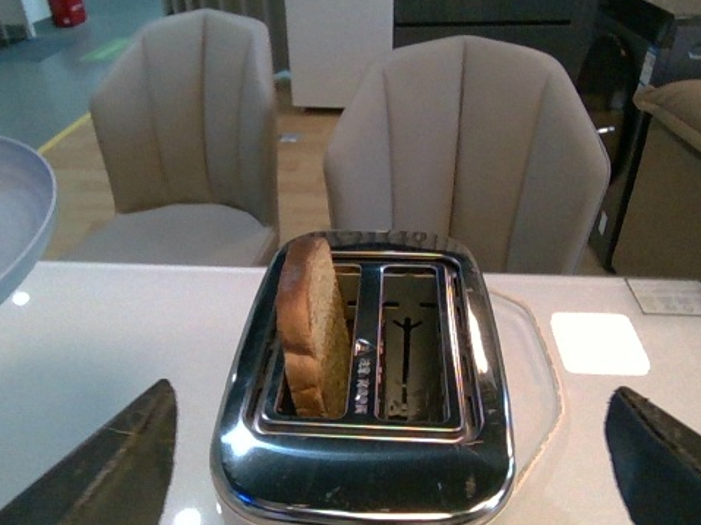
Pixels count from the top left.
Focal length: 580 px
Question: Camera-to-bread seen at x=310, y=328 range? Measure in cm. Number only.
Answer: 32.4

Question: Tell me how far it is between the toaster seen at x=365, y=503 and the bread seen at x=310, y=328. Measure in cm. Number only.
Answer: 10.1

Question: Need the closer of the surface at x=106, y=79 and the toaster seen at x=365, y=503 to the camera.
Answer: toaster seen at x=365, y=503

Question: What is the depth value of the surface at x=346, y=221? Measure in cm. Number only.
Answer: 106.2

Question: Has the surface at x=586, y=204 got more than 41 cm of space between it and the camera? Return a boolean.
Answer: True

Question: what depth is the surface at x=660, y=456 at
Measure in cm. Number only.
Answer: 8.5

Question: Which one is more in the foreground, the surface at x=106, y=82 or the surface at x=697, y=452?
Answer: surface at x=697, y=452

